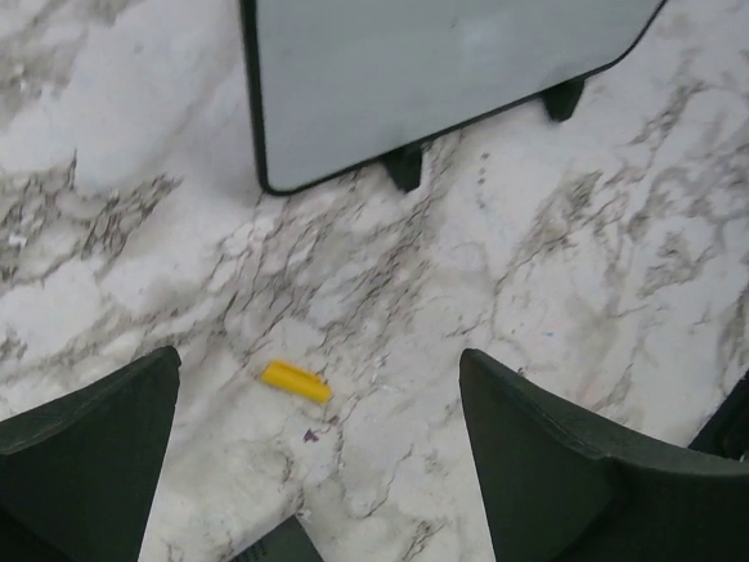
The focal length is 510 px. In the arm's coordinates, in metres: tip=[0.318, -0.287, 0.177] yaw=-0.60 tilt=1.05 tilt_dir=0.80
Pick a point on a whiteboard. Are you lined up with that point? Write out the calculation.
Whiteboard: at (364, 68)
Going straight down, the gripper lands at: (255, 367)
Error right in the image: about 0.036 m
Error up in the image: about 0.139 m
Image right, in the arm's axes = (cos(yaw), sin(yaw)) = (cos(-0.60), sin(-0.60)) = (0.825, -0.565)
Image up, in the arm's axes = (-sin(yaw), cos(yaw)) = (0.565, 0.825)
Move = error right * image right + error up * image up = 0.036 * (0.825, -0.565) + 0.139 * (0.565, 0.825) = (0.108, 0.094) m
Target = tip + move = (0.318, -0.287) + (0.108, 0.094) = (0.426, -0.193) m
Length of the move = sqrt(0.108^2 + 0.094^2) = 0.143 m
Lined up (within 0.02 m)? 0.143 >= 0.02, so no
